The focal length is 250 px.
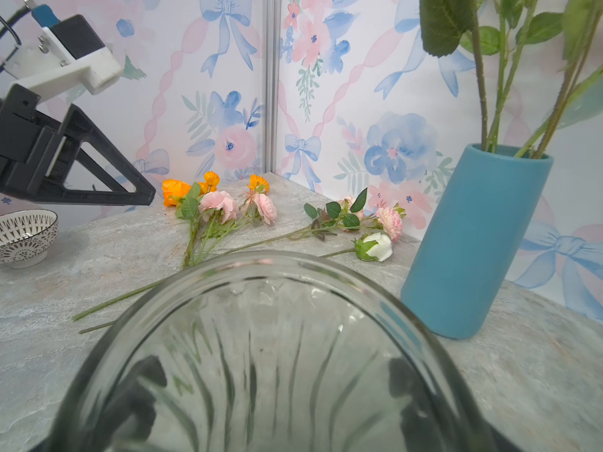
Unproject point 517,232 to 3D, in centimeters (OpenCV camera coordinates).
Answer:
(21.9, 0.7, 28.5)

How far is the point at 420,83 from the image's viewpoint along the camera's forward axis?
0.50m

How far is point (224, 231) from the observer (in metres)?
0.49

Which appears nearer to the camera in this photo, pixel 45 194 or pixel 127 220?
pixel 45 194

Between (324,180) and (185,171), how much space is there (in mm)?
380

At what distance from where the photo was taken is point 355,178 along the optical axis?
0.65 meters

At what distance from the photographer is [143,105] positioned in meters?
0.53

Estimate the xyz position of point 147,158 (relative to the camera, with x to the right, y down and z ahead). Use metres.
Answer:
(-0.372, -0.153, 0.577)

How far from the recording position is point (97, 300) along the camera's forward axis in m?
0.33

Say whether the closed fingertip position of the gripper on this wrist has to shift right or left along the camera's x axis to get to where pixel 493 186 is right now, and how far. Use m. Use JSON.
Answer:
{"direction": "right", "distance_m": 0.197}

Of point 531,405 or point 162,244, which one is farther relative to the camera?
point 162,244

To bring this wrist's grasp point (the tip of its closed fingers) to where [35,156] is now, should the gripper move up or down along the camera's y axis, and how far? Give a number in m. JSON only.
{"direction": "up", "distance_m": 0.094}

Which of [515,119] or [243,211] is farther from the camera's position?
[243,211]

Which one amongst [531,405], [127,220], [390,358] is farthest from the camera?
[127,220]

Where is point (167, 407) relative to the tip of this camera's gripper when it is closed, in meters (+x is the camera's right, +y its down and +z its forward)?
(-0.089, 0.077, 0.087)

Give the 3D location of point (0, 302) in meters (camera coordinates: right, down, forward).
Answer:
(-0.417, 0.100, 0.310)

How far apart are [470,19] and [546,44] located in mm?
295

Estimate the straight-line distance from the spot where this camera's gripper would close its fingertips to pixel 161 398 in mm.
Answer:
146

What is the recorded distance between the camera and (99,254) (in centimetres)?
41.3

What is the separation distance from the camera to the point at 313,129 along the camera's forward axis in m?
0.70

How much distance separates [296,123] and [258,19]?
257 mm

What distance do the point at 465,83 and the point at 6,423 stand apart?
72.3 centimetres

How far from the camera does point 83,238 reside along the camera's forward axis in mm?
443

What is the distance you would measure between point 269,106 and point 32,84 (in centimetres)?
64.1

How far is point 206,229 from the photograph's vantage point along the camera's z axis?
493 mm

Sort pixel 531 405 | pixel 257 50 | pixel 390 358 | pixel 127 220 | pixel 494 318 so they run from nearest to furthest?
pixel 390 358, pixel 531 405, pixel 494 318, pixel 127 220, pixel 257 50

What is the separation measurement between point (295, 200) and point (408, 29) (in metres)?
0.39
